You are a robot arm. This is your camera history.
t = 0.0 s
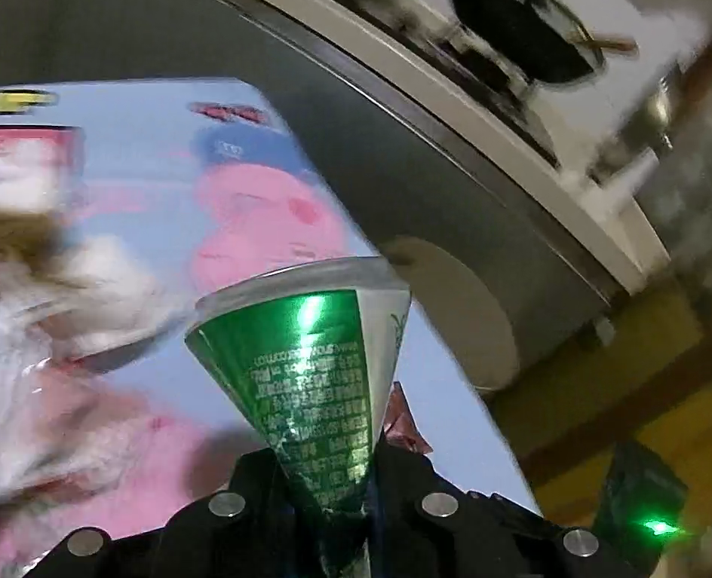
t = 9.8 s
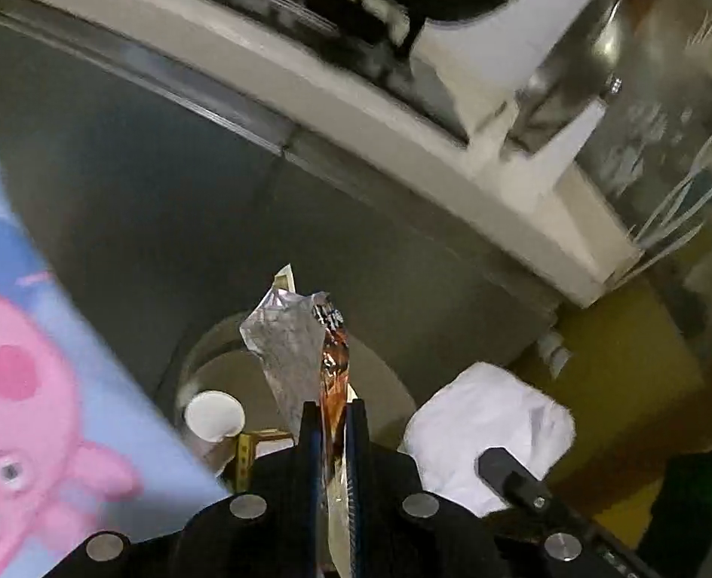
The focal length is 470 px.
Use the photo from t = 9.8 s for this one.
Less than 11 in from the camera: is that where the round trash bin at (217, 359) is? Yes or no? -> no
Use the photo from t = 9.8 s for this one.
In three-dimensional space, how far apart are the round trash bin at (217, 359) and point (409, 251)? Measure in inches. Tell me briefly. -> Approximately 8.6 in.
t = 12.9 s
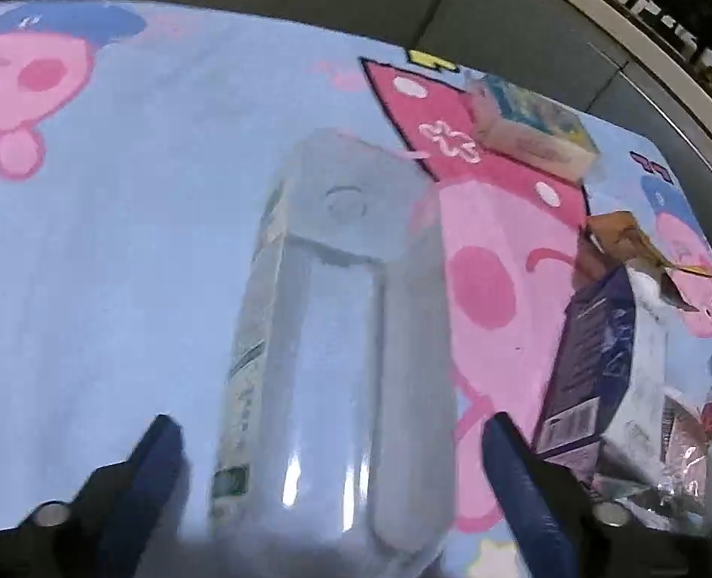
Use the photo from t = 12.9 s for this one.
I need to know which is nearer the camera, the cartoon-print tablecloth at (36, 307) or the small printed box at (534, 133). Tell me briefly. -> That's the cartoon-print tablecloth.
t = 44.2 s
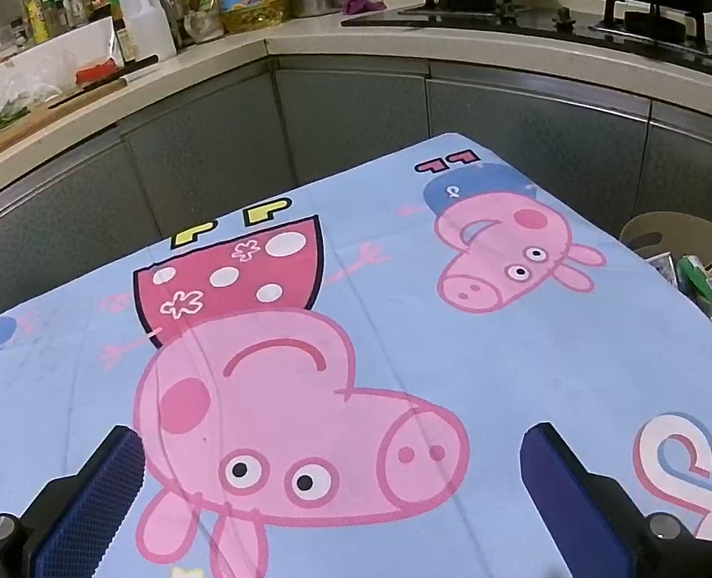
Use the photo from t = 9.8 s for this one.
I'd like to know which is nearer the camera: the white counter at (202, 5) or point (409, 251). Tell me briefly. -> That would be the white counter at (202, 5).
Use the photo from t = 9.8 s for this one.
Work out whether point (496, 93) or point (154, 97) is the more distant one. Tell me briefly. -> The farther one is point (496, 93).
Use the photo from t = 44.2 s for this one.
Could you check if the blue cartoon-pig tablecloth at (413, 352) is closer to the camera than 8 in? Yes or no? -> no
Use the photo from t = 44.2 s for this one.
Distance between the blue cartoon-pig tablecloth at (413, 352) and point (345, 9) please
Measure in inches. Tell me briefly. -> Roughly 39.2 in in a straight line.
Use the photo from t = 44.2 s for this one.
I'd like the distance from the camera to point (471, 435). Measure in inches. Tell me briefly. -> The camera is 11.1 in from point (471, 435).
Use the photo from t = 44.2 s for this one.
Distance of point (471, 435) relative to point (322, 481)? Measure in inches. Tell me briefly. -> It's about 3.9 in.
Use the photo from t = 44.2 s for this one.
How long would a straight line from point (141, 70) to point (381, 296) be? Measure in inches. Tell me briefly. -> My estimate is 32.3 in.
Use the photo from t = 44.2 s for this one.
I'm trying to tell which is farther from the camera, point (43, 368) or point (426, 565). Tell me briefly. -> Looks like point (43, 368).
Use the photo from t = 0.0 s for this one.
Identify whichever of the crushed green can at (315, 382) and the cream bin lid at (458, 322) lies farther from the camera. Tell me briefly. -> It's the cream bin lid.
